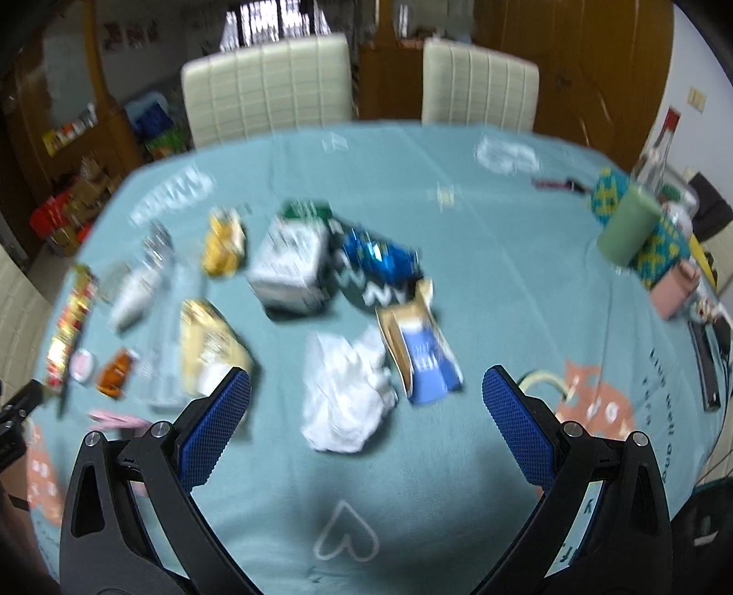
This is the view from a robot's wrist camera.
### Which of the point at (314, 263) and the yellow packet at (206, 343) is at the greater distance from the camera? Return JSON.
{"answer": "point at (314, 263)"}

### At what distance from the camera does the crumpled white tissue at (346, 389) appear? Use cm. Return JSON.
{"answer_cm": 17}

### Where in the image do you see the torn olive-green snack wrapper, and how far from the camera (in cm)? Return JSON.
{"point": null, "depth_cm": null}

### Judging from the image, how far is the white bag at (291, 268) from the point at (560, 137)? Use cm. Return JSON.
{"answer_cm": 164}

### How far is the point at (324, 429) from me, looking through this camera? Use cm. Return JSON.
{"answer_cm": 17}

